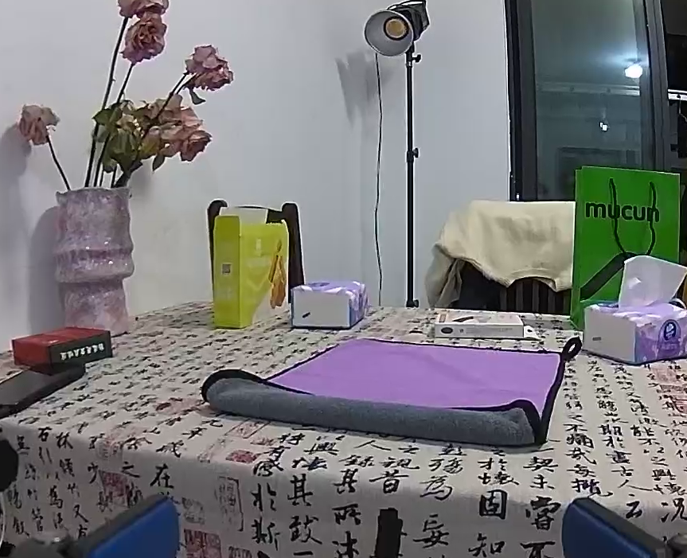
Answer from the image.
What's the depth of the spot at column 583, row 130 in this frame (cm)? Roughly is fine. approximately 231cm
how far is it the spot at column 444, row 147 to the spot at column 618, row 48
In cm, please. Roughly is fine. approximately 90cm
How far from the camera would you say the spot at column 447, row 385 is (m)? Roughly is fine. approximately 0.58m
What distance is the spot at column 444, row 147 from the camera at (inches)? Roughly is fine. approximately 92in
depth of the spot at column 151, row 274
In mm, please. approximately 1188mm
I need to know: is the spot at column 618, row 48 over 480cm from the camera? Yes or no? no
